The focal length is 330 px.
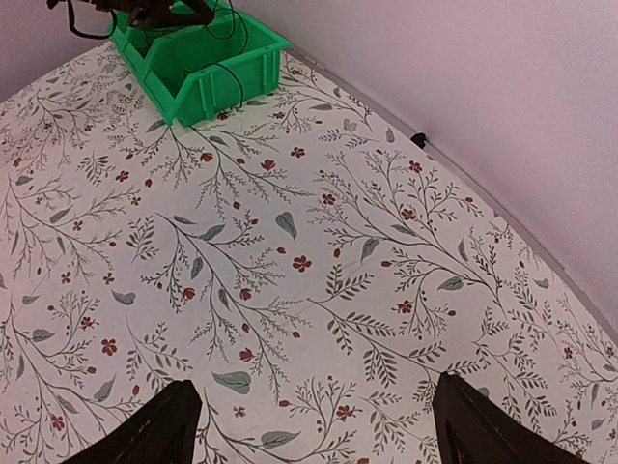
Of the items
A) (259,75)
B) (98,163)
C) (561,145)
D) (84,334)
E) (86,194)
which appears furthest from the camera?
(259,75)

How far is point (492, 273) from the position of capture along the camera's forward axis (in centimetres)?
32.7

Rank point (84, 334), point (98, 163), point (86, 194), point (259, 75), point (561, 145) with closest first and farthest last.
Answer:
point (84, 334) → point (561, 145) → point (86, 194) → point (98, 163) → point (259, 75)

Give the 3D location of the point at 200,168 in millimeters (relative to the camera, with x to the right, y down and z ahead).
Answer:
(-126, -70, 358)

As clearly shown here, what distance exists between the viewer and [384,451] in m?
0.231

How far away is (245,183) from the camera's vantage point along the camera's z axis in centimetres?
35.3

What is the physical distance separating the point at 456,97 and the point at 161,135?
1.238ft

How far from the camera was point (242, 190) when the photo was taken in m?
0.348

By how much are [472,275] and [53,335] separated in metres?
0.437

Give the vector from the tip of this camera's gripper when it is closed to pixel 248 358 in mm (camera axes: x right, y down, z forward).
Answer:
(-54, 57, 169)

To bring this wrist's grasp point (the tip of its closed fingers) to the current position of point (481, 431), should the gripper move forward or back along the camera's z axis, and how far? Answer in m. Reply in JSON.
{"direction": "back", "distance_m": 0.028}

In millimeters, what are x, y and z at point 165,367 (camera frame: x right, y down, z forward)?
(-125, 119, 249)

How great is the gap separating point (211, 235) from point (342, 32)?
0.357 m

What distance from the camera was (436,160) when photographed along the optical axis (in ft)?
1.388

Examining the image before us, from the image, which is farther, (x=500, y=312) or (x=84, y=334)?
(x=500, y=312)

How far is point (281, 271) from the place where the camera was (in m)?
0.307

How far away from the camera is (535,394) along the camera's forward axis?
0.850 feet

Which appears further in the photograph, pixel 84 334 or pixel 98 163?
pixel 98 163

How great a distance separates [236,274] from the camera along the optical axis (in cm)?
30.0

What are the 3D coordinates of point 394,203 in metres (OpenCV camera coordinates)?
(0.094, -0.029, 0.360)

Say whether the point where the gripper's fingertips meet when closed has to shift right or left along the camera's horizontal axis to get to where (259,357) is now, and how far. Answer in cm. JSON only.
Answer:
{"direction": "left", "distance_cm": 4.5}

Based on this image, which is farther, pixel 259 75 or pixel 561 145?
pixel 259 75

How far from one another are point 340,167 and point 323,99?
0.130 meters

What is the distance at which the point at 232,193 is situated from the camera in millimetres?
345

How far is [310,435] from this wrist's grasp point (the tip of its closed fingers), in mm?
183

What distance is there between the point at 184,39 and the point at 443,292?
45.6 centimetres

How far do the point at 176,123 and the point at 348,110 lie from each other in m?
0.233
